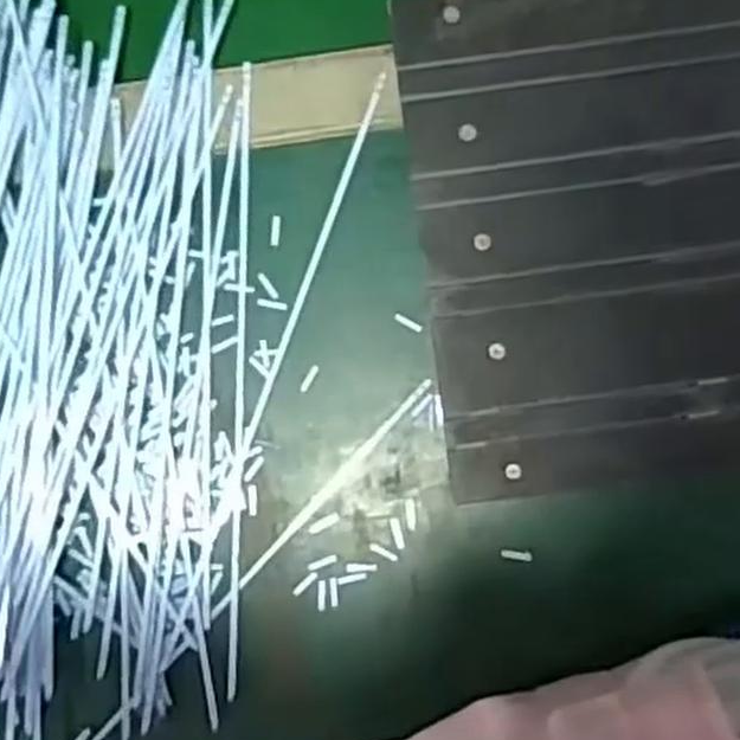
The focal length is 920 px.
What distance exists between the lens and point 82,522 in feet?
1.537

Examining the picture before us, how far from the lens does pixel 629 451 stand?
0.432 meters

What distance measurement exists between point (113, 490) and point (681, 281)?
0.293m

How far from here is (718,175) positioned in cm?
42.8

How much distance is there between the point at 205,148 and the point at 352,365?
13.0 centimetres

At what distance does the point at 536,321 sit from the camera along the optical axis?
0.436 meters

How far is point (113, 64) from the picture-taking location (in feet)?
1.530

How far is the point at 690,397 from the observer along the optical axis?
0.424 metres

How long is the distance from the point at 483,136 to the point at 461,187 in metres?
0.028

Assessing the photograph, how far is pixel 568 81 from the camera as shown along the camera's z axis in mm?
428

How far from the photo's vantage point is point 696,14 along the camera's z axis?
0.417m

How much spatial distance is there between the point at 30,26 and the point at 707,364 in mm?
368

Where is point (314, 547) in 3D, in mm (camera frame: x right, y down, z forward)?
(-25, 87, 461)

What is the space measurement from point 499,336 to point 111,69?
233 millimetres

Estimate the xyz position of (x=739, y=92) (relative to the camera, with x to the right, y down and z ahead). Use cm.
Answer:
(18.0, -13.5, 42.4)

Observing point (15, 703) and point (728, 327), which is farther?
point (15, 703)

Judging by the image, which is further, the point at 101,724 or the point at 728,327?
the point at 101,724

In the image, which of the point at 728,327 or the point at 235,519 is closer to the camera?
the point at 728,327

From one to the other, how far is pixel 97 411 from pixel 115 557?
0.234ft

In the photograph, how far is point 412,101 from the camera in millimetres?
438

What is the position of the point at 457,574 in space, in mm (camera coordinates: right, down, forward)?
(45, 101, 455)
